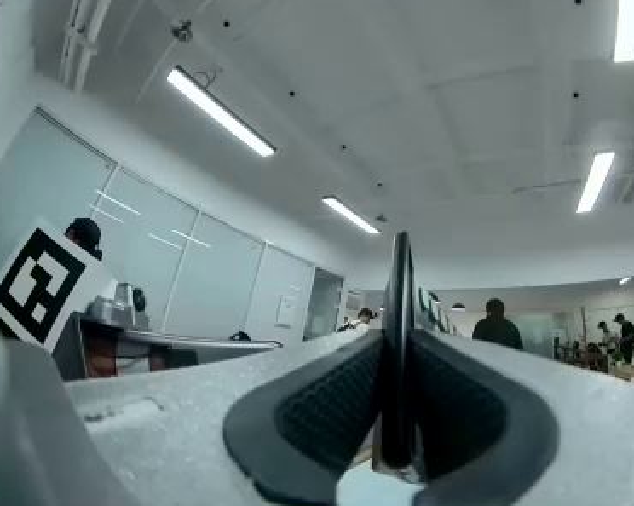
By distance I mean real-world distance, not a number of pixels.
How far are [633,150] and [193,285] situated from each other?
19.141 ft

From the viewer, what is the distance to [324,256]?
490.5 cm

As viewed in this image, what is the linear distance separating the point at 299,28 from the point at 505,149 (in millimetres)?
2826

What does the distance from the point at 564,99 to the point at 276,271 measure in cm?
442.0

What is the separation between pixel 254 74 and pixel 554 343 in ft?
28.986

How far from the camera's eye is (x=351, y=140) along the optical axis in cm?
323.1

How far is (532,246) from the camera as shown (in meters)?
3.198

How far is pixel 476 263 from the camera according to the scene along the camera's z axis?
380.8 centimetres

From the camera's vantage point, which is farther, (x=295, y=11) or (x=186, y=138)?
(x=186, y=138)

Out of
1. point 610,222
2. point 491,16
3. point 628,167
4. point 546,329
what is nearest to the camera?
point 491,16

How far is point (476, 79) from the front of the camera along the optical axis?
5.804 feet

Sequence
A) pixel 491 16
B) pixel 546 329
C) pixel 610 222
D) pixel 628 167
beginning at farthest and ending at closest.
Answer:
1. pixel 546 329
2. pixel 610 222
3. pixel 628 167
4. pixel 491 16

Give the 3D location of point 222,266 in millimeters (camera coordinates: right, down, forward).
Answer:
(-1224, 193, 3468)

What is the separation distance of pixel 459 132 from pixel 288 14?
229.2 centimetres

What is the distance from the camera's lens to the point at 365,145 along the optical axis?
10.675 feet

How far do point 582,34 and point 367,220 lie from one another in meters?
3.329

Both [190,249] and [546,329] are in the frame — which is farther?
[546,329]

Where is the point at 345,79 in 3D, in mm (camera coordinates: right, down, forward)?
(201, -1821, 2335)

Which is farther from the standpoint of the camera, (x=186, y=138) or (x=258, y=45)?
(x=186, y=138)

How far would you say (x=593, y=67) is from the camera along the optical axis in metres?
1.006

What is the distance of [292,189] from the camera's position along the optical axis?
4.355 m

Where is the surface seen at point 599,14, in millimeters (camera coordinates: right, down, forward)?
(2042, -1810, 610)

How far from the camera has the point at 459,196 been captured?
377.5 cm
